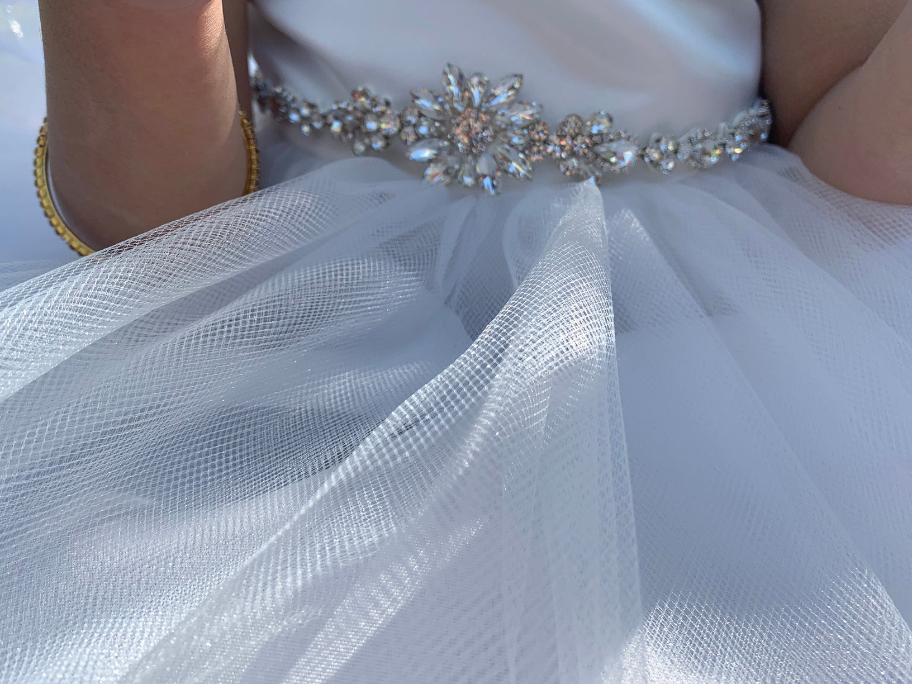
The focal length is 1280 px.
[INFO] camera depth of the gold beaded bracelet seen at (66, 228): 33.2 cm
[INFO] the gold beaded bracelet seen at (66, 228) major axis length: 5.8 cm
